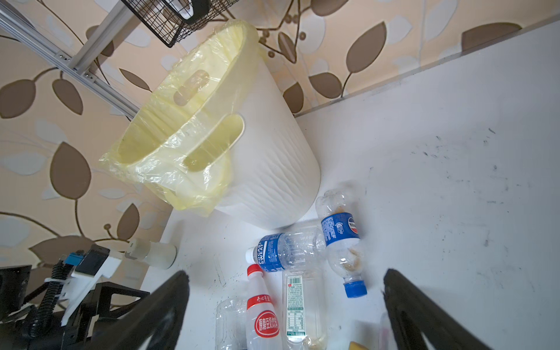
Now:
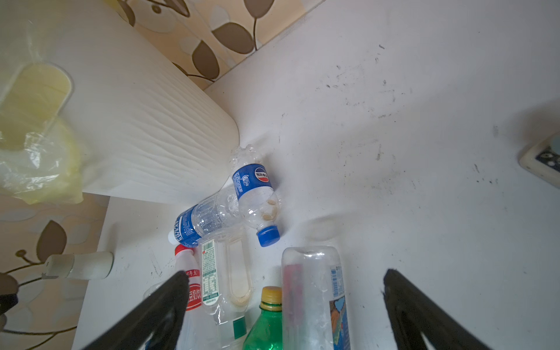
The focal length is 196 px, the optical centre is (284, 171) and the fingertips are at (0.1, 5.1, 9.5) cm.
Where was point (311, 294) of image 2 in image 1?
out of view
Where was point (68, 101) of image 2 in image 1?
[237, 141]
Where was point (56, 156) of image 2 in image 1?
[216, 181]
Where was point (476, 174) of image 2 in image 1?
out of view
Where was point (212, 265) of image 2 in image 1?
[299, 302]
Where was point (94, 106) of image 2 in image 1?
[249, 145]
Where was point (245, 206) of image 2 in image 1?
[333, 251]
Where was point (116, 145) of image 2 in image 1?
[248, 175]
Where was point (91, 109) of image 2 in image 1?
[246, 147]
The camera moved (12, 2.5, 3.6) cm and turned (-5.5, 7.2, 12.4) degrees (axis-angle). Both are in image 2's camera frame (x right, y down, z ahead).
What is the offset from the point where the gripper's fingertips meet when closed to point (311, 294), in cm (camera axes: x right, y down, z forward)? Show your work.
Same point in image 1: out of view, so can't triangulate
Depth by eye: about 20.4 cm
Right of the camera: about 2.8 cm
Down from the camera: about 11.9 cm
From the fingertips = (right, down, depth) - fingertips = (2.8, 11.9, 20.4) - (0.1, 5.1, 9.5) = (2.7, 6.8, 10.9) cm
Between the fingers? no
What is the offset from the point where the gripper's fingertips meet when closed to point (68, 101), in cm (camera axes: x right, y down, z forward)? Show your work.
Same point in image 1: (237, 141)
Lens distortion: small
With the camera's turn undone = (237, 141) rotated by (5.5, -7.2, -12.4) degrees = (201, 134)
Disparity in x = 201 - 68 = 133 px
Pixels from centre = 201 - 284 = -83 px
Depth = (focal length * move right - pixels from centre * move ahead) / disparity = (196 * 12 - (-83) * 3.6) / 133 = (2352 - (-298.8)) / 133 = 2650.8 / 133 = 19.9 cm
Right of the camera: about -22.0 cm
Down from the camera: about -6.6 cm
From the fingertips = (right, down, depth) - fingertips = (-22.0, -6.6, 19.9) - (0.1, 5.1, 9.5) = (-22.1, -11.7, 10.4) cm
Between the fingers? no
